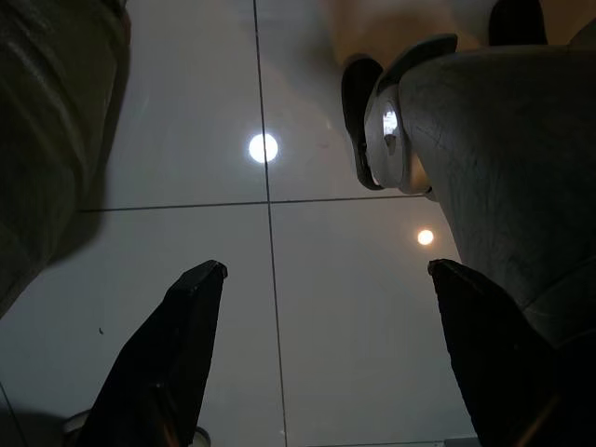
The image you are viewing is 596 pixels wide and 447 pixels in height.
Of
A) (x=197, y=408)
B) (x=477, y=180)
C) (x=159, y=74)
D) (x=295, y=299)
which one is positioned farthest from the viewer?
(x=295, y=299)

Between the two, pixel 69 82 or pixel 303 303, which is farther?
pixel 303 303

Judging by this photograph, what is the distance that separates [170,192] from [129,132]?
113mm

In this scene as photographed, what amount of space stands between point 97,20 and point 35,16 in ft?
0.263

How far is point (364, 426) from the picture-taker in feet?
2.801

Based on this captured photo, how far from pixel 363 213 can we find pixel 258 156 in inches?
8.23

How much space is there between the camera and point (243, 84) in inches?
22.92

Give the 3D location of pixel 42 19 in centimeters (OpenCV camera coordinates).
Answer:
(-28.7, -22.4, 42.1)

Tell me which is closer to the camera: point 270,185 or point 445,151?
point 445,151

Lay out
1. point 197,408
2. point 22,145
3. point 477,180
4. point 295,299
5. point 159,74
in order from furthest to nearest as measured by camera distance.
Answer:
point 295,299
point 159,74
point 22,145
point 477,180
point 197,408

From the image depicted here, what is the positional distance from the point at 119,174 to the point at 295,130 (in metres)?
0.301

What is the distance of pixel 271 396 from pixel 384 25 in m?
0.738

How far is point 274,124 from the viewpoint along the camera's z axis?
60.6 centimetres

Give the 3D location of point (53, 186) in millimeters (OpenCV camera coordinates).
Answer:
(-310, -42, 473)

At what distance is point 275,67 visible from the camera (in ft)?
1.886

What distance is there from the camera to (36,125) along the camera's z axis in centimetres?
42.9

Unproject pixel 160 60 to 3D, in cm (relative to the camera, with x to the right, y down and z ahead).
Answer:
(-20.8, -24.1, 56.5)

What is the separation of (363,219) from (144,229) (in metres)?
0.386

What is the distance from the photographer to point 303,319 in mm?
743

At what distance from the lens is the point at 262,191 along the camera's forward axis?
64.6cm

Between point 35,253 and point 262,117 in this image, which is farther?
point 262,117

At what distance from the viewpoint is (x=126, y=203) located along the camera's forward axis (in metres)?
0.643

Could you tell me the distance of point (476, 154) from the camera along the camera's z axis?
12.3 centimetres
